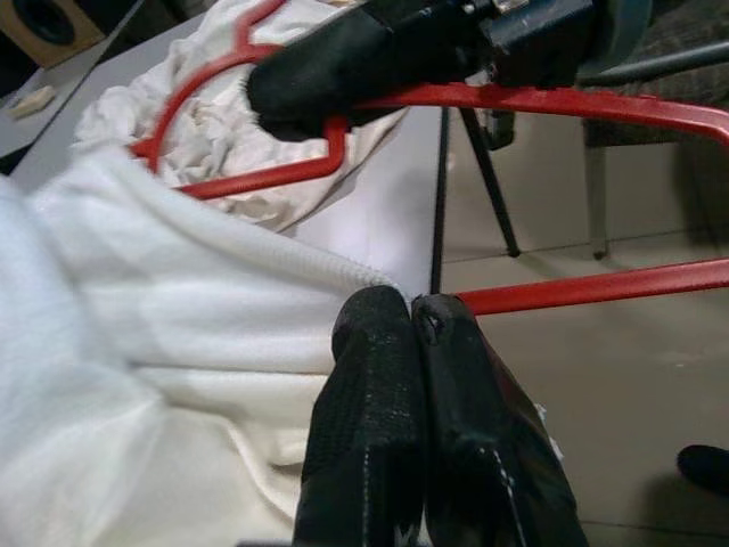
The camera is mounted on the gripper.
**Question:** Where in the image do you see a white garment, and how far from the camera (in cm)?
**Answer:** (172, 320), 11.9 cm

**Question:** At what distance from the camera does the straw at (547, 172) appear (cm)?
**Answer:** No straw in view.

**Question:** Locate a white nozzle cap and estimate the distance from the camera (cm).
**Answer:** No white nozzle cap visible.

